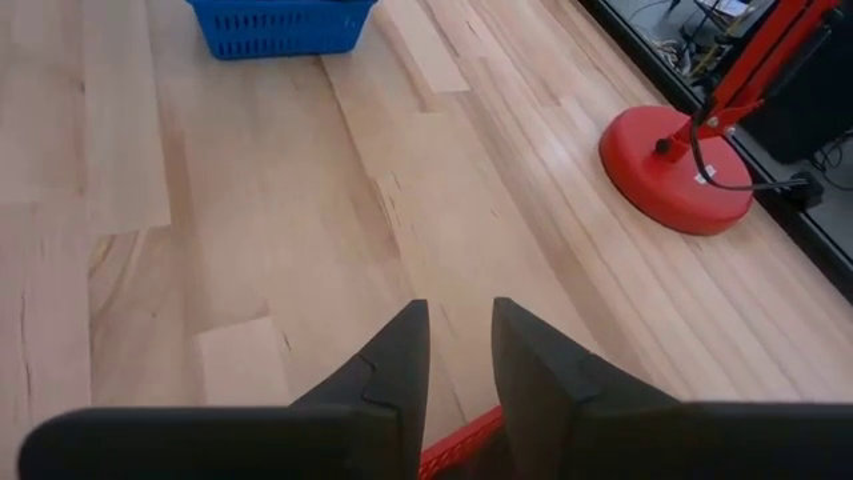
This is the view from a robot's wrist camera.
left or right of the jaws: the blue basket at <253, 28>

I'd say left.

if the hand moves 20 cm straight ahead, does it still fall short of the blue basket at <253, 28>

Yes

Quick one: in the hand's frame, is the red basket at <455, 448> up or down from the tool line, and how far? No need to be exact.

Shift 0.10 m down.

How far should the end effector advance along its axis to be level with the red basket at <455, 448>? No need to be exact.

Around 0.05 m to go.

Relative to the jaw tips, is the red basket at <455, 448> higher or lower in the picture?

The red basket at <455, 448> is lower in the picture.

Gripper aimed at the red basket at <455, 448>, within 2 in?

No

